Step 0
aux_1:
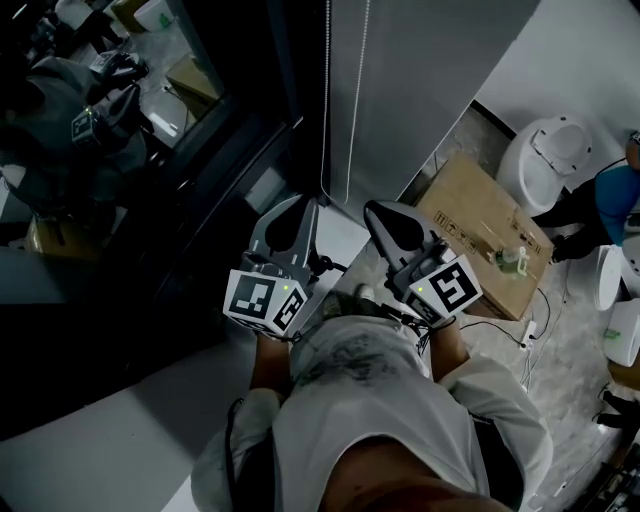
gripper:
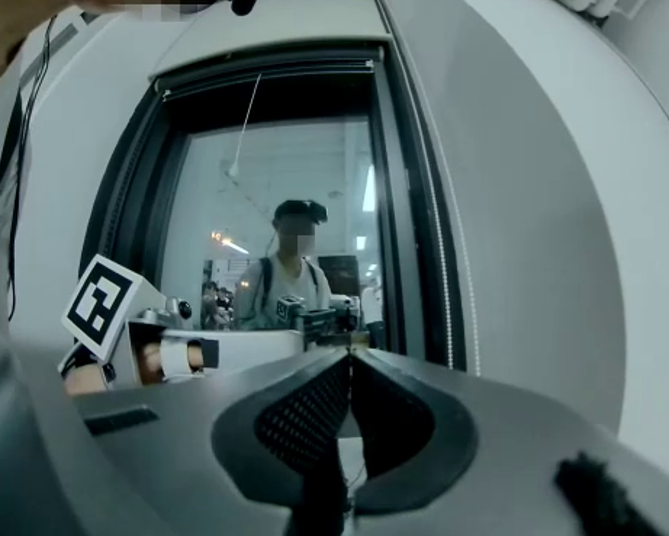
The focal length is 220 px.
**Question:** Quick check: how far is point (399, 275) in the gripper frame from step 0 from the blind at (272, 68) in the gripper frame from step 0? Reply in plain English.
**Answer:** Taking depth into account, point (399, 275) in the gripper frame from step 0 and the blind at (272, 68) in the gripper frame from step 0 are 60.1 cm apart.

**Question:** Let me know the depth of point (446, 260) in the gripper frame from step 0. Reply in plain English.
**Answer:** From the look of it, point (446, 260) in the gripper frame from step 0 is 30.2 cm from the camera.

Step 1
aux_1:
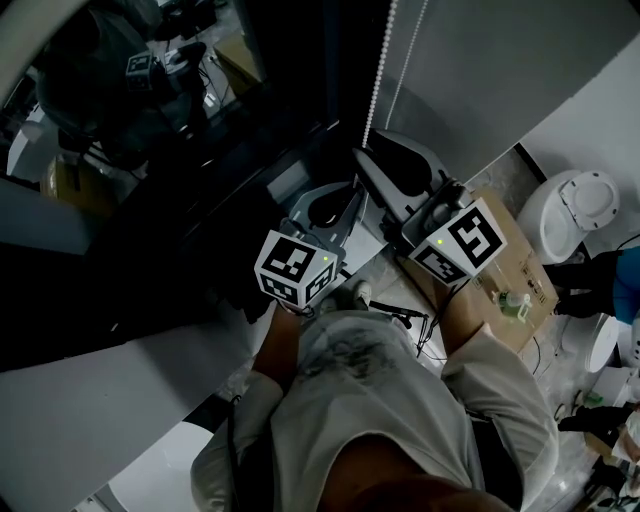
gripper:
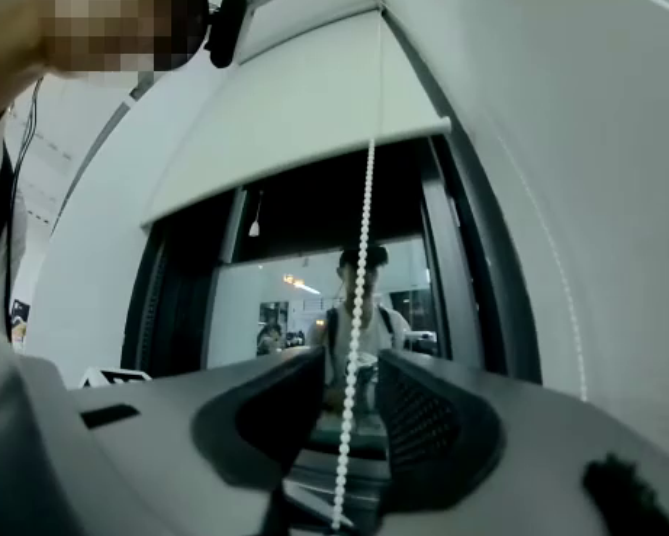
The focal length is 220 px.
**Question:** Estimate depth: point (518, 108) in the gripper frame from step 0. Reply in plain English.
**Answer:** Measured from the camera, point (518, 108) in the gripper frame from step 0 is 12.8 cm away.

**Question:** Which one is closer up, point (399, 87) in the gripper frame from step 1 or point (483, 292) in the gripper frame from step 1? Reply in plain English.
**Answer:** Measured from the camera, the closer of point (399, 87) in the gripper frame from step 1 and point (483, 292) in the gripper frame from step 1 is point (483, 292) in the gripper frame from step 1.

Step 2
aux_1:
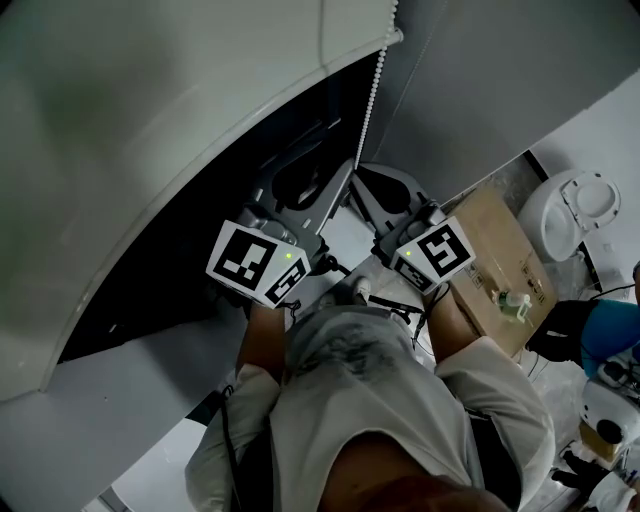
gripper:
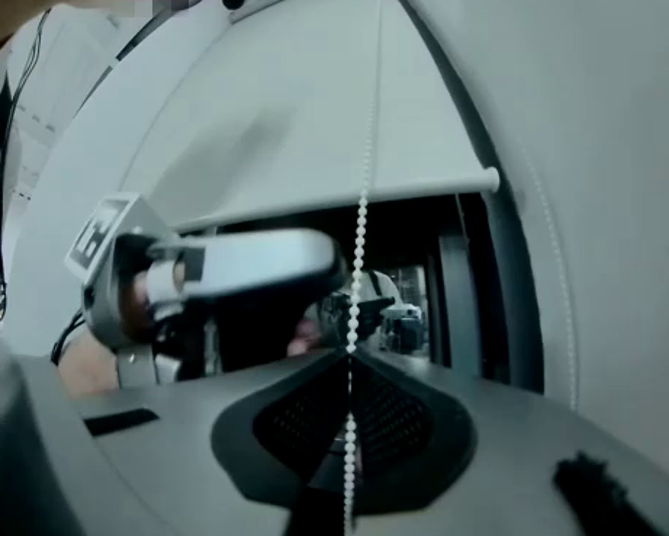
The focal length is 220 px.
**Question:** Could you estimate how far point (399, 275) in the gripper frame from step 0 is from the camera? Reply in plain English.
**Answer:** The scene depth at point (399, 275) in the gripper frame from step 0 is 34.9 cm.

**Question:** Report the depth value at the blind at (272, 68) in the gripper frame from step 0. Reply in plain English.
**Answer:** From the lens, the blind at (272, 68) in the gripper frame from step 0 is about 42.9 cm away.

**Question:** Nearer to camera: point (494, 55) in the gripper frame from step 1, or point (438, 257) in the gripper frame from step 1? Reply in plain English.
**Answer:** Out of point (494, 55) in the gripper frame from step 1 and point (438, 257) in the gripper frame from step 1, closest to the camera is point (494, 55) in the gripper frame from step 1.

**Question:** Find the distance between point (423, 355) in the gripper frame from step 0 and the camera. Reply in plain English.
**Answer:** Point (423, 355) in the gripper frame from step 0 appears at a camera distance of 32.3 cm.

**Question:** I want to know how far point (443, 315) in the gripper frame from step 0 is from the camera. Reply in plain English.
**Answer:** From the look of it, point (443, 315) in the gripper frame from step 0 is 29.3 cm from the camera.

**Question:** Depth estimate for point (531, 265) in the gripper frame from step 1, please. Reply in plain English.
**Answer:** Point (531, 265) in the gripper frame from step 1 lies at roughly 15.5 cm from the camera.

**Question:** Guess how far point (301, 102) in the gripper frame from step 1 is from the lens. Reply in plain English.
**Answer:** Point (301, 102) in the gripper frame from step 1 has a depth from the camera of 37.9 cm.

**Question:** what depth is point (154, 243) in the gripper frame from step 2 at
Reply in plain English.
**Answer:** The estimated depth of point (154, 243) in the gripper frame from step 2 from the camera is 10.7 cm.

